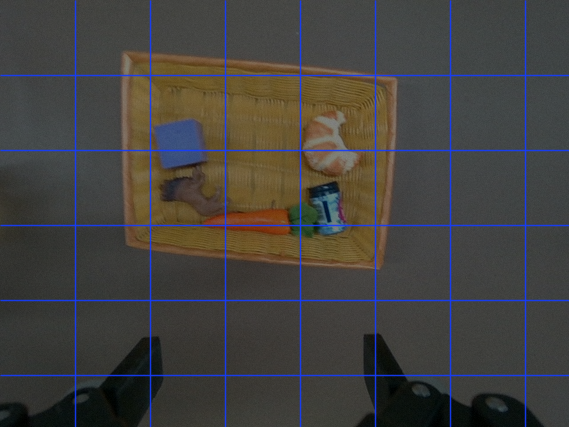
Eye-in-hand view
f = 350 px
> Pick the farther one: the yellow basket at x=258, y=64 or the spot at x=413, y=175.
The spot at x=413, y=175.
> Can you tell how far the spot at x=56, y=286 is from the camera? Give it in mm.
586 mm.
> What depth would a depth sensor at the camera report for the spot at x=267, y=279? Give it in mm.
581 mm.
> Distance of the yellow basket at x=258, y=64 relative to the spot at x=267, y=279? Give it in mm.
335 mm.
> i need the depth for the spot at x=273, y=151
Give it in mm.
552 mm.
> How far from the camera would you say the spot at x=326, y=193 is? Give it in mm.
530 mm.
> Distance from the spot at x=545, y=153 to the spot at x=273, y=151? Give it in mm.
440 mm.
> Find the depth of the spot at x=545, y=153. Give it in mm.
552 mm.
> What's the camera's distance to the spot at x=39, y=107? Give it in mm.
551 mm.
